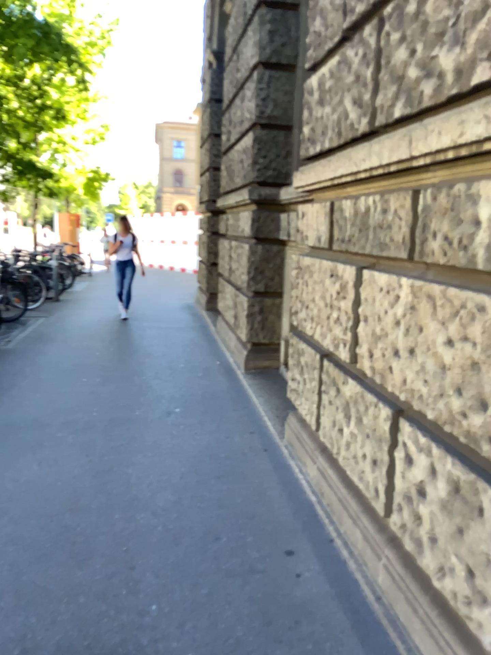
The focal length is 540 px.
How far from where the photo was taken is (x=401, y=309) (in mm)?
1952

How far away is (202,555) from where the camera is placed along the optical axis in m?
2.43

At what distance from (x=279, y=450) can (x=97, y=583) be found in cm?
158

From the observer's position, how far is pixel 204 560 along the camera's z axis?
2393 millimetres

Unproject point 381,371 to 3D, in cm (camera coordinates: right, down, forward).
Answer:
(53, 18, 215)

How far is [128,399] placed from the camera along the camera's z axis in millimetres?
4539

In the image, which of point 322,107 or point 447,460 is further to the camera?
point 322,107

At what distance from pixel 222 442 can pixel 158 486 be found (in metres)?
0.72

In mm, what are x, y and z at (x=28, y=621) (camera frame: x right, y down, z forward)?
(-815, 1105, 2020)

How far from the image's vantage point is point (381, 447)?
2.14m

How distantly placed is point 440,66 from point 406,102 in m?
0.23

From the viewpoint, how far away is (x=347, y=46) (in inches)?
99.5

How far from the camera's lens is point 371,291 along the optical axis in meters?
2.23

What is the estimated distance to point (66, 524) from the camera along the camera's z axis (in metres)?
2.66

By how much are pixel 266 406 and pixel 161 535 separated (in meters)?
1.87

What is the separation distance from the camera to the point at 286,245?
4750mm

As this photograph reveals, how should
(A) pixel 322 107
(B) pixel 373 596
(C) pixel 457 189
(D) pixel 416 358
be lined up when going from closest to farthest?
(C) pixel 457 189, (D) pixel 416 358, (B) pixel 373 596, (A) pixel 322 107

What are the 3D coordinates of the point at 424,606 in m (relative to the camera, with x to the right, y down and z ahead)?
(0.59, 0.94, 1.81)

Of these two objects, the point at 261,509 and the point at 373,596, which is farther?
the point at 261,509

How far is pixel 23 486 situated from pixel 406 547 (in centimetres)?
216

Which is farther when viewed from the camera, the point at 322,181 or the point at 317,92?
the point at 317,92

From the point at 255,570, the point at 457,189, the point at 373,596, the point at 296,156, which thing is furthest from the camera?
the point at 296,156

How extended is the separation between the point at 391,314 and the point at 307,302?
3.60 feet
